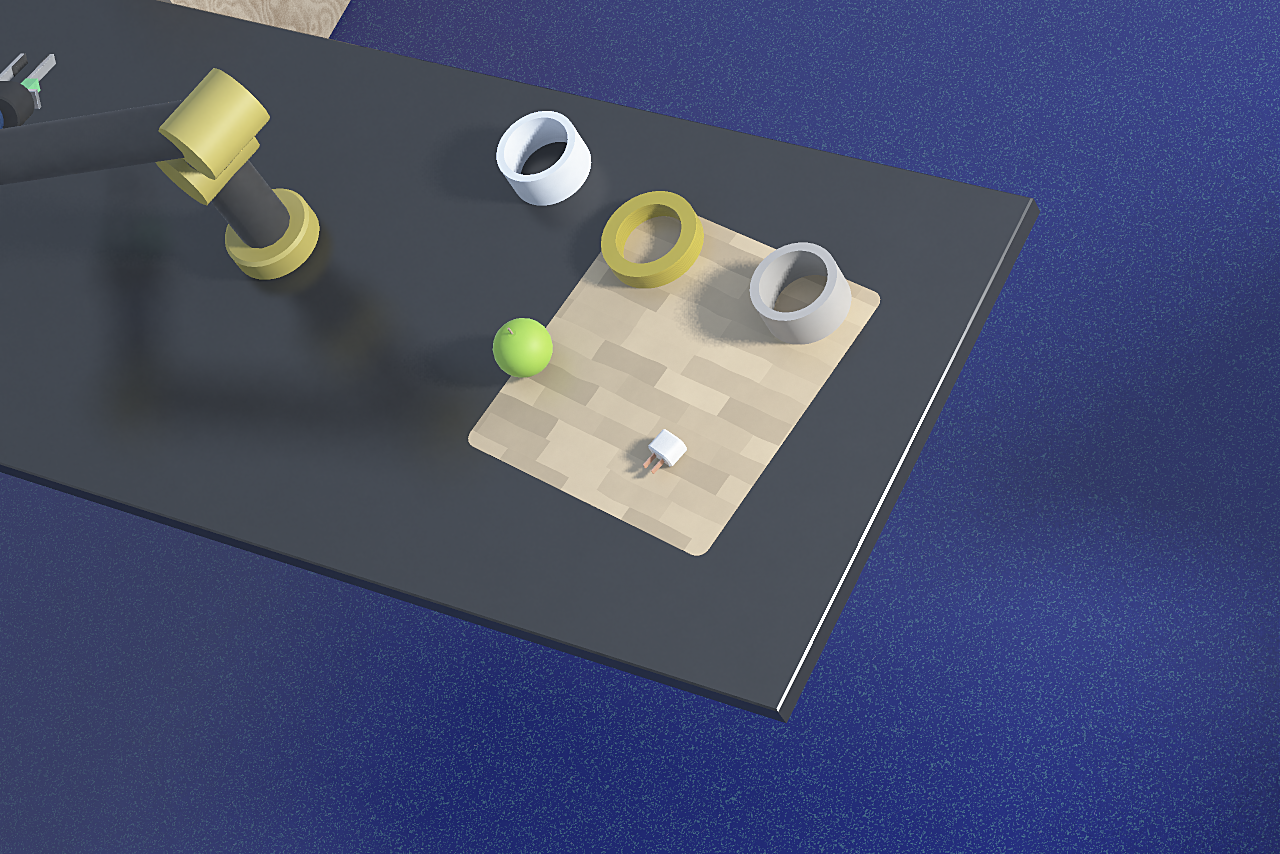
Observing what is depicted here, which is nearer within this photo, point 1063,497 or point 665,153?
point 665,153

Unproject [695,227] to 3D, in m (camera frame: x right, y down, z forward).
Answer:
(0.060, -0.214, 4.099)

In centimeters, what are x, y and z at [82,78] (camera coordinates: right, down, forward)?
(-66.9, -41.8, 458.6)

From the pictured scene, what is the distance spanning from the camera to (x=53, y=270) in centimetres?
444.3

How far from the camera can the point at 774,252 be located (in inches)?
157.96

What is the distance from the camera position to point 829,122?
16.941 ft

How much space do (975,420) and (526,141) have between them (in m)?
0.859

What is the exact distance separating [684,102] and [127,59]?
972 millimetres

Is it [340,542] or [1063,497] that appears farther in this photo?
[1063,497]

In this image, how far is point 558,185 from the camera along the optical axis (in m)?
4.197

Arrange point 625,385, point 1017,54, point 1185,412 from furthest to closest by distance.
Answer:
point 1017,54 > point 1185,412 > point 625,385

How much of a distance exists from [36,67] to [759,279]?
3.153ft

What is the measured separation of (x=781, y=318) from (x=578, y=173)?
363 mm

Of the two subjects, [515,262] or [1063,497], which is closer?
[515,262]

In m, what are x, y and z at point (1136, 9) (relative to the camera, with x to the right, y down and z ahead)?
(0.659, -0.554, 5.073)

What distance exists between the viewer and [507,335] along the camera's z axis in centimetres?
407.1

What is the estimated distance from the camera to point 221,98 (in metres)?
3.993

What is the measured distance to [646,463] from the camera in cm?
397.8

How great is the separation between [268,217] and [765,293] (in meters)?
0.607

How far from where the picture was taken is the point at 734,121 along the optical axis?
5224 mm

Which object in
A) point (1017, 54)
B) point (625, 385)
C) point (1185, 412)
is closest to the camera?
point (625, 385)

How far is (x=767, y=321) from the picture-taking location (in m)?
3.985

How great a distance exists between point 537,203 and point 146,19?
2.153 feet
